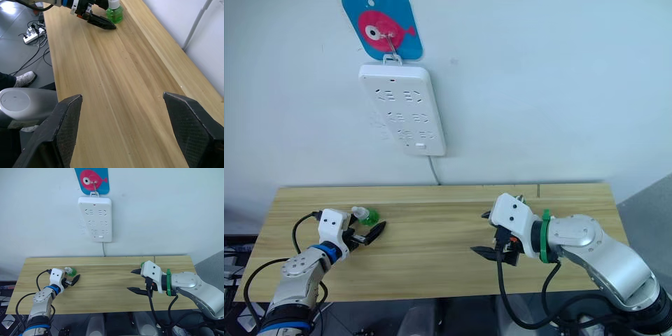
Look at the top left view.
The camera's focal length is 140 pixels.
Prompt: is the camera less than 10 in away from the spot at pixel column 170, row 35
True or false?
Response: False

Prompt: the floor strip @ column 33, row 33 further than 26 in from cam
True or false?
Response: True

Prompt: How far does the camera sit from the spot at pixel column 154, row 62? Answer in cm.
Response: 29.7 cm

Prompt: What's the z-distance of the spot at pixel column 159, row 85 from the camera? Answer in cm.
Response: 27.2 cm

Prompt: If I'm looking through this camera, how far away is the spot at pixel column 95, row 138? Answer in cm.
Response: 24.5 cm

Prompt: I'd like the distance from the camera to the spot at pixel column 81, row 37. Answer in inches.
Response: 14.2 in

